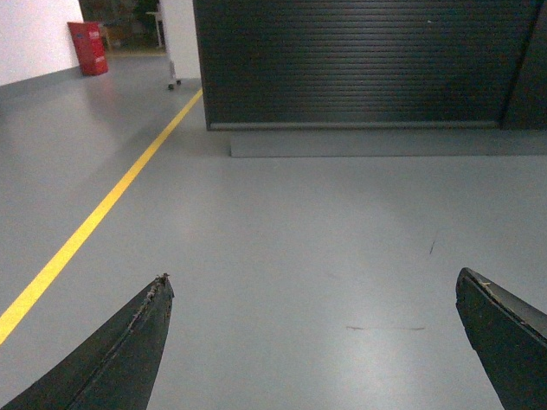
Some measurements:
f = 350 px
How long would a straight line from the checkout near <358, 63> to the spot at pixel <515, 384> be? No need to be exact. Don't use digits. One hundred fifty-six centimetres
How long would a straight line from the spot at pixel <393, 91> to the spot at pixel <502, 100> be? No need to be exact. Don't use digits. Forty-nine centimetres
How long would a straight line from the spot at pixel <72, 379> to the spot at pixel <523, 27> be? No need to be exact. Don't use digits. One hundred eighty-four centimetres
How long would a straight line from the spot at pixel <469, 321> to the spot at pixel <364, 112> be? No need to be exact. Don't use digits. One hundred fifty-eight centimetres
